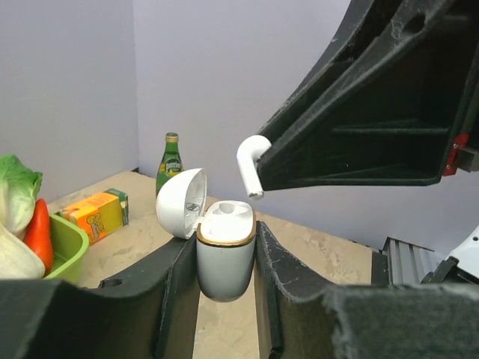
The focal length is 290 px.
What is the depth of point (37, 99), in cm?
57.7
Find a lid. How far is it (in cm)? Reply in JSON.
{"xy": [182, 196], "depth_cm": 10.4}
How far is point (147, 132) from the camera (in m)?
0.860
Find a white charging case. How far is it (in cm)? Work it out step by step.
Pixel: (225, 228)
Endpoints: (179, 173), (248, 283)
Size in the image = √((248 - 179)² + (283 - 173)²) = 130 px
Physical size ≈ 5.0 cm
Distance = focal length × physical size / size in the image = 290 × 5.0 / 130 = 11.2 cm
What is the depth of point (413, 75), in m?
0.112
